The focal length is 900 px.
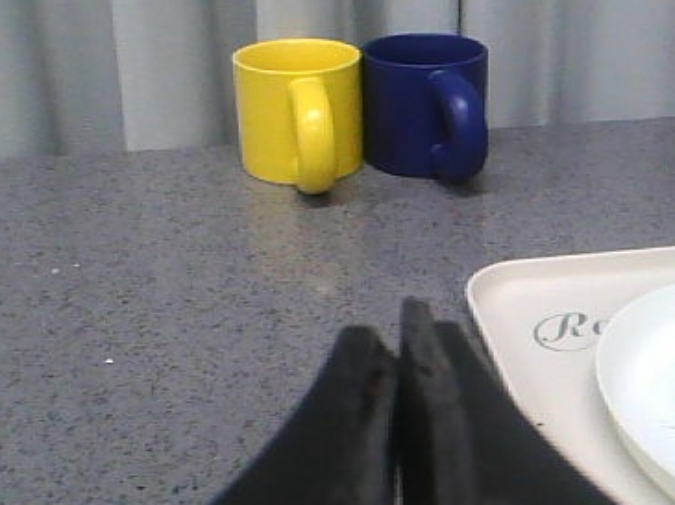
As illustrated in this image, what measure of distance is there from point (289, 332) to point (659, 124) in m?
0.391

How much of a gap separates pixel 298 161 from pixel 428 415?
19.07 inches

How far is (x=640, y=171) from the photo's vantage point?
0.617 metres

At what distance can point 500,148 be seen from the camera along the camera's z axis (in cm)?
66.8

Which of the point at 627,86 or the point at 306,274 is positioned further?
the point at 627,86

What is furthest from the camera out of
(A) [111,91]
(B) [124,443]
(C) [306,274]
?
(A) [111,91]

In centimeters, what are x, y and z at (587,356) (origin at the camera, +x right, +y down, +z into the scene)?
(11.7, 4.9, 42.5)

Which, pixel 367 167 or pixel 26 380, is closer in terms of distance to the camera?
pixel 26 380

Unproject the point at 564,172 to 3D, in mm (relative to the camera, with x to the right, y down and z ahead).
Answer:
(158, -55, 620)

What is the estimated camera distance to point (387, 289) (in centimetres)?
49.1

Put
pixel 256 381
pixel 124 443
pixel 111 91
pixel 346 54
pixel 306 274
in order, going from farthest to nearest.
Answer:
pixel 111 91
pixel 346 54
pixel 306 274
pixel 256 381
pixel 124 443

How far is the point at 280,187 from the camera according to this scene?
2.030 feet

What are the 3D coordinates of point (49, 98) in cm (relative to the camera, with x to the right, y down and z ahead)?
(-21.7, -11.7, 69.6)

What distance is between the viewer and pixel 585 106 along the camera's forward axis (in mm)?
710

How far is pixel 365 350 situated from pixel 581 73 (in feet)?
2.088

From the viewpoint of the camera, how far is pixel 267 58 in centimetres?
64.9

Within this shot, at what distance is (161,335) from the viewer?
1.515 ft

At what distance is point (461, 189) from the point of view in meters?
0.603

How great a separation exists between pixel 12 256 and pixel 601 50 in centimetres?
44.7

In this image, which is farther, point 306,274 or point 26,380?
point 306,274

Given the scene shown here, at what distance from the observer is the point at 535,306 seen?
46.7cm

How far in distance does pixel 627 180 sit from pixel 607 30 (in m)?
0.143

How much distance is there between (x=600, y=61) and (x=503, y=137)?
0.099 metres
